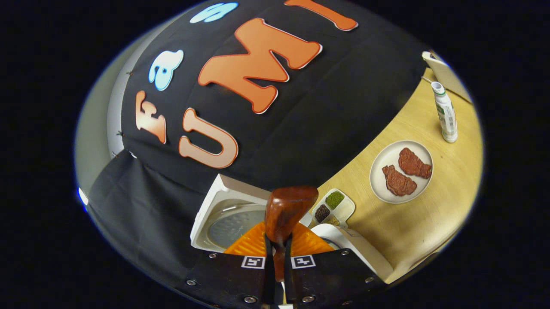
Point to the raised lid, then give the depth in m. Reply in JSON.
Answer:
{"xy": [227, 214], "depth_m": 0.194}

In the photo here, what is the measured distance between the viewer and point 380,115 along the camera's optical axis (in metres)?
0.396

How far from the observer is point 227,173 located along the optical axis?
2.075 ft

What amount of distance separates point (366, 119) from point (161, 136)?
35.33 inches

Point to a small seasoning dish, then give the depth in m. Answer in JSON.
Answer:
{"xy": [332, 205], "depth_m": 0.444}

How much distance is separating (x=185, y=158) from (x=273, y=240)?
652 mm

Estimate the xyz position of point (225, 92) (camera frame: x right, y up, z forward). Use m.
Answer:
(-0.174, 0.254, 0.398)

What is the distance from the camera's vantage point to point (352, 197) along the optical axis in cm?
40.0

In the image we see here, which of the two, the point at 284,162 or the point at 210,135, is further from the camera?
the point at 284,162

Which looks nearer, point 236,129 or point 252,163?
point 236,129

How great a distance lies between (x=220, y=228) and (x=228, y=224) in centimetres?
2.3

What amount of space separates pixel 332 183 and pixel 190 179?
72.2 centimetres

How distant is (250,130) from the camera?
49.4cm

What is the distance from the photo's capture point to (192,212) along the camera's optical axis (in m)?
0.749

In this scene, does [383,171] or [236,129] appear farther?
[236,129]

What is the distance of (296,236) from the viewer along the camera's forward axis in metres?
0.100

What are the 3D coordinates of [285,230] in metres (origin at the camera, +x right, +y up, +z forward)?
(0.007, -0.063, 0.091)

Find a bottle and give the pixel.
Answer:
[445,113]

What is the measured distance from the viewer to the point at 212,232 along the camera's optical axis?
0.208 metres

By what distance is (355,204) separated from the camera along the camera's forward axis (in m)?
0.375
